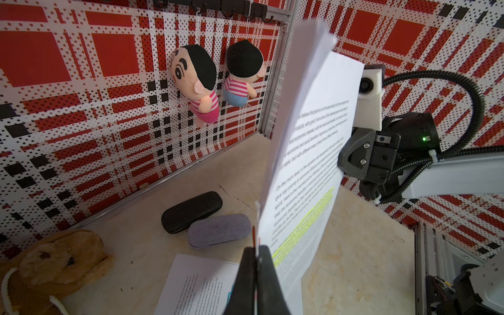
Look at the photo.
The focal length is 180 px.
If I pad the canvas so the brown teddy bear ends up centred, which side needs the extra padding, left or right? left
If you were moving the brown teddy bear instead, would you move it right or left, as the camera sees it, to put it dead centre? right
